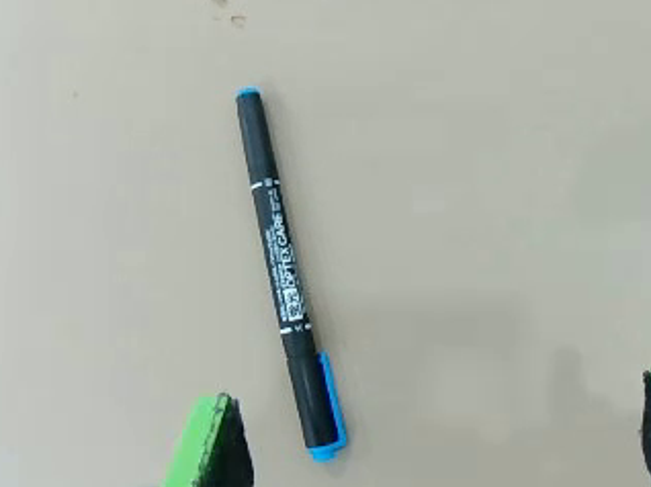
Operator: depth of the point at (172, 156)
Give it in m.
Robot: The point at (172, 156) sits about 0.276 m away.
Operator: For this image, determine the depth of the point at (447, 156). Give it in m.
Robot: About 0.248 m.
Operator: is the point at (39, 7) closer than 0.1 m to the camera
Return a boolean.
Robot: false
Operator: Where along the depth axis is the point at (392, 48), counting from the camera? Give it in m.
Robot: Around 0.255 m.
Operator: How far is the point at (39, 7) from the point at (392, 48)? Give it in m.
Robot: ~0.159 m
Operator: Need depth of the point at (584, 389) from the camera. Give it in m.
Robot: 0.233 m.
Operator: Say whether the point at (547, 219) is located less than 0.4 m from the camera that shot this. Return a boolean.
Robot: true
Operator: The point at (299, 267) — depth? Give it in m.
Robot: 0.261 m.
